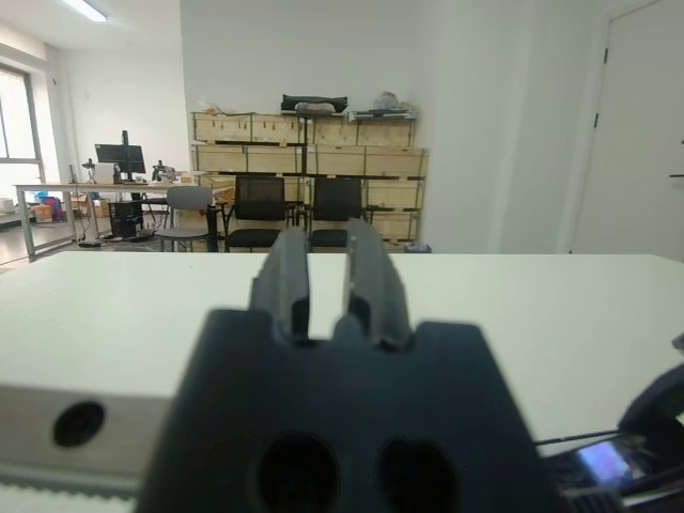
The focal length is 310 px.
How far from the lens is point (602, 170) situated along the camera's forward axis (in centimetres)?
210.8

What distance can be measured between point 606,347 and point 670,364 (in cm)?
5.4

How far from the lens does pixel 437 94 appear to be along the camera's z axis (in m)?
2.332

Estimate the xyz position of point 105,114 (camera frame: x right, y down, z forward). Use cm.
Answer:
(-278.6, -182.9, 400.3)

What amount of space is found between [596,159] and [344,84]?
77.03 inches

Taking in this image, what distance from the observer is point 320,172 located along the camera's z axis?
2.726m

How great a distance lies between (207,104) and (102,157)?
4.246 ft

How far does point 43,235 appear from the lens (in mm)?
3425

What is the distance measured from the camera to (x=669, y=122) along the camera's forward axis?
165.0cm

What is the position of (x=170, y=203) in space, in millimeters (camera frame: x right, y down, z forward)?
(-1130, -401, 2331)

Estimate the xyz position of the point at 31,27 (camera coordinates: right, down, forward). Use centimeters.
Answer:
(-333.4, -263.8, 341.9)

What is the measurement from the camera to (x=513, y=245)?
98.93 inches

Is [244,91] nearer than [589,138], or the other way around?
[589,138]

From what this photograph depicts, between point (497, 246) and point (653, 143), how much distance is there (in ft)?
3.591

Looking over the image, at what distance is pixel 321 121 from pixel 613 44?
205.6 cm

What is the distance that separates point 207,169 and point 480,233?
229.7 centimetres

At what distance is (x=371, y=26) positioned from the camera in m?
2.577

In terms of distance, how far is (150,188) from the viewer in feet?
8.536

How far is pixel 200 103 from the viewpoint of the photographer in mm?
2596

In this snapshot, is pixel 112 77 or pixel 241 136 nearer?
pixel 241 136
